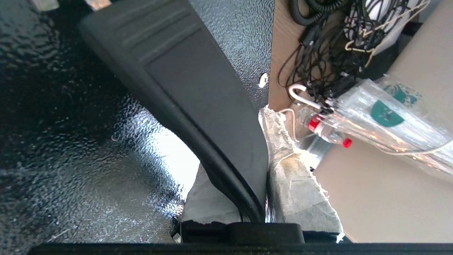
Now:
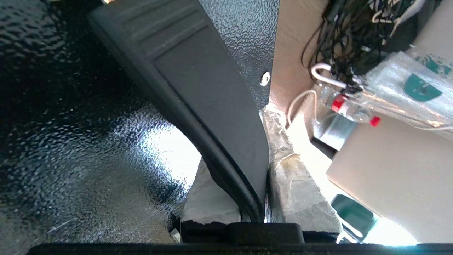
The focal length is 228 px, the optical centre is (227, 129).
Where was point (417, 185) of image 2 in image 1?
[384, 208]
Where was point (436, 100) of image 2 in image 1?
[399, 126]
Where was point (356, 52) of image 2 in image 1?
[336, 76]
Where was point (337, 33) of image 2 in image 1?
[314, 57]
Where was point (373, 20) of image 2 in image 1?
[346, 48]
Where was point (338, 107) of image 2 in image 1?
[314, 127]
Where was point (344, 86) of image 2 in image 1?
[319, 107]
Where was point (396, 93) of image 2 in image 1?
[363, 117]
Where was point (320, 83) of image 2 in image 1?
[298, 102]
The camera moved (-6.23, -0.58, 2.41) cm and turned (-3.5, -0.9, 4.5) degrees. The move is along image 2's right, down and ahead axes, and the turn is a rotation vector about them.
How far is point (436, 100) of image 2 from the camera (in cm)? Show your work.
Match in image 1: (399, 126)
Lens distortion: too large to triangulate
Depth by eye: about 56.2 cm
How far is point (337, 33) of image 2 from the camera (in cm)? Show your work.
Match in image 1: (314, 57)
Lens distortion: small
Without the rotation = (314, 57) rotated by (3.5, 0.9, -4.5) degrees = (313, 34)
Shift in x = 313 - 337 = -24 px
Pixels from centre = 313 - 227 = 86 px
Depth = (focal length * move right - pixels from centre * move ahead) / shift = (228 * (-6.23) - 86 * 2.41) / (-24) = (-1420.44 - 207.26) / (-24) = -1627.7 / (-24) = 67.8 cm
